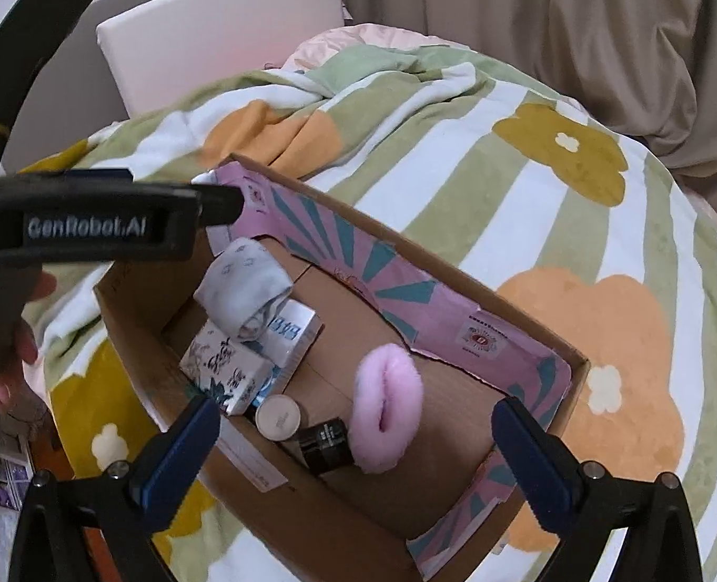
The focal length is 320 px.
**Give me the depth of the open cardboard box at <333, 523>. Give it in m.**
From the viewpoint of this photo, the open cardboard box at <333, 523> is 0.149 metres away.

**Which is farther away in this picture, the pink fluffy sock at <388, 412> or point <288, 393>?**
Out of the pink fluffy sock at <388, 412> and point <288, 393>, the one further from the camera is point <288, 393>.

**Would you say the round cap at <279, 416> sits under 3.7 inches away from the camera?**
No

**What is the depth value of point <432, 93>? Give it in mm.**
Looking through the camera, point <432, 93> is about 452 millimetres away.

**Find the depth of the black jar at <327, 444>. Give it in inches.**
The range from the camera to the black jar at <327, 444> is 7.6 inches.

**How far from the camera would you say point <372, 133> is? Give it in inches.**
From the viewpoint of this photo, point <372, 133> is 16.1 inches away.

